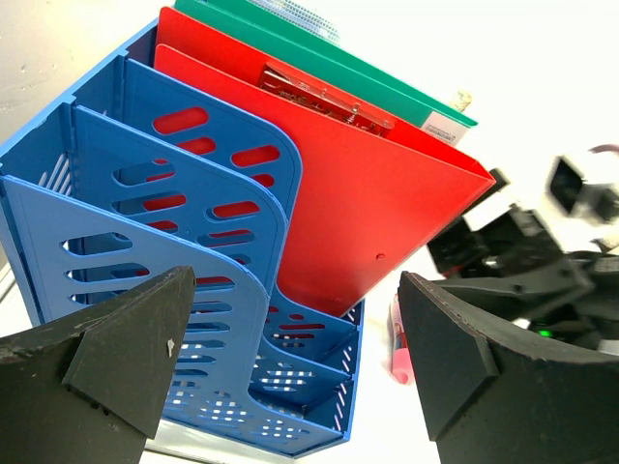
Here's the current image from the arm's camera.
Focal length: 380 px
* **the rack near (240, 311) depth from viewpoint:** 7 inches
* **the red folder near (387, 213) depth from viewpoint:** 11 inches
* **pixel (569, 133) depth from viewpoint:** 31 inches
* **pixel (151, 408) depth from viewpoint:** 4 inches
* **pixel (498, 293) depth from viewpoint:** 11 inches
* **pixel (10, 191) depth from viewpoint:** 6 inches
